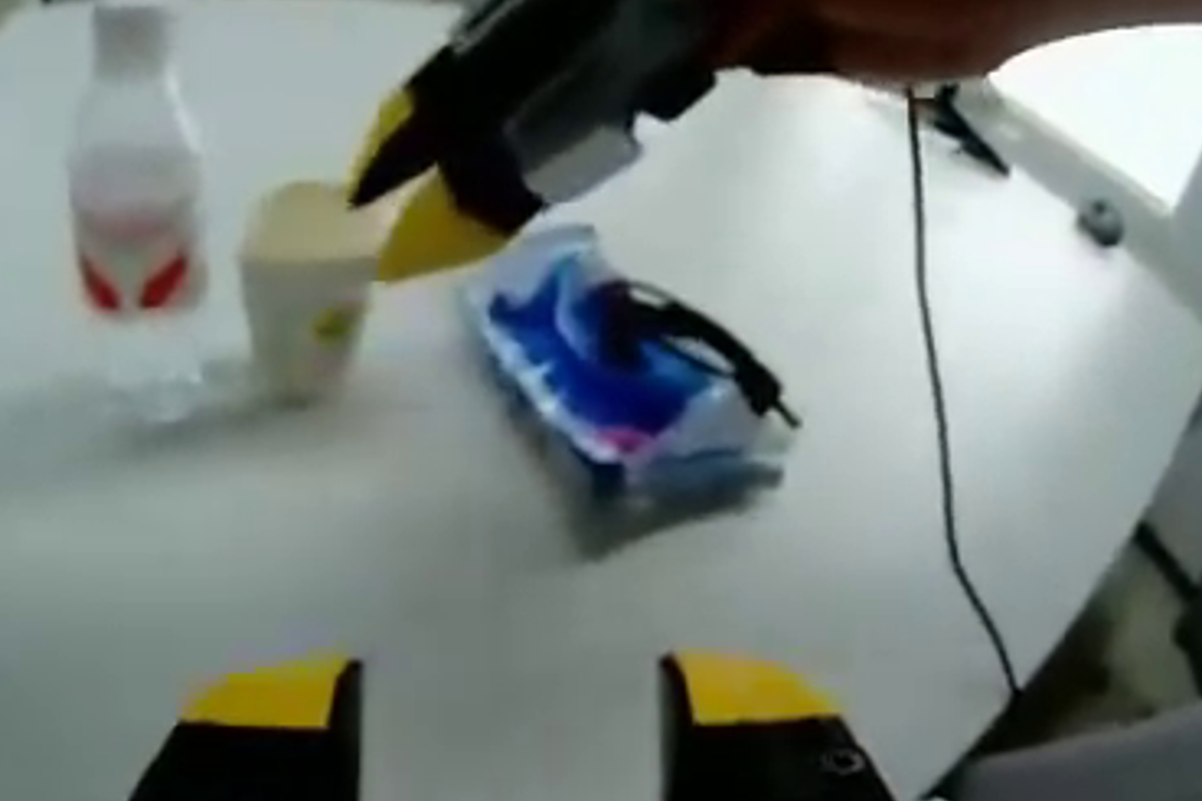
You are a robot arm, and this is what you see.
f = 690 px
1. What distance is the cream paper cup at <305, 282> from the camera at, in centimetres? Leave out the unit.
26
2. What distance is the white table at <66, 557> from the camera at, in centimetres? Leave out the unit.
22
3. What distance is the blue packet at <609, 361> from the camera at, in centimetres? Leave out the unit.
34
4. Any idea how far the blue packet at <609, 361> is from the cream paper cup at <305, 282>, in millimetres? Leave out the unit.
154
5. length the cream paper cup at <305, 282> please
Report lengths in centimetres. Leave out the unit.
10
